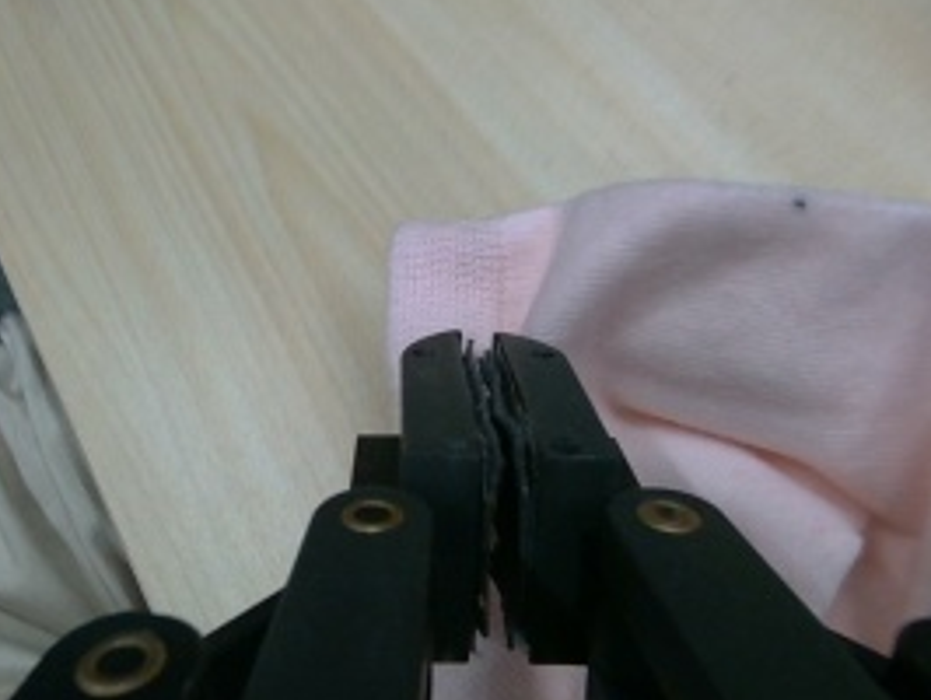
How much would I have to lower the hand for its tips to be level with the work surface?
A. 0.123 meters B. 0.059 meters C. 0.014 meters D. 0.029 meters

D. 0.029 meters

